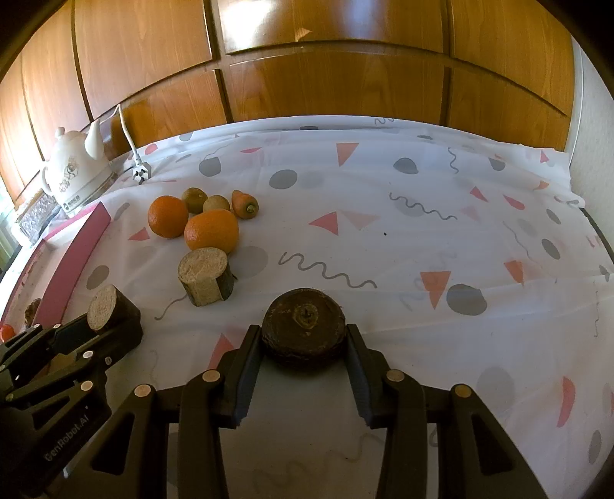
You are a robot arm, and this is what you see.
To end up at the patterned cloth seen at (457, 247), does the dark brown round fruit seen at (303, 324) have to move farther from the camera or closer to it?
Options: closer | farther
farther
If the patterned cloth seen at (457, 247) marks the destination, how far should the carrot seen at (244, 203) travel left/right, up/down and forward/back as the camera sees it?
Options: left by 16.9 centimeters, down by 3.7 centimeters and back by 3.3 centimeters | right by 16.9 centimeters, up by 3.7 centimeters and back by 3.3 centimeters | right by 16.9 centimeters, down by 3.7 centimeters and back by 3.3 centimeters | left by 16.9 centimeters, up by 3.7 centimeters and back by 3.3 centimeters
right by 16.9 centimeters, down by 3.7 centimeters and back by 3.3 centimeters
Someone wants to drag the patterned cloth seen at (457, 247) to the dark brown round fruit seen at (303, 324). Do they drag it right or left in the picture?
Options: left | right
left
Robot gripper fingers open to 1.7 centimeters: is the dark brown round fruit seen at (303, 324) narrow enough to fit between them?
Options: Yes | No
No
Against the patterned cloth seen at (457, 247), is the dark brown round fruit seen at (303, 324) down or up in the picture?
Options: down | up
down
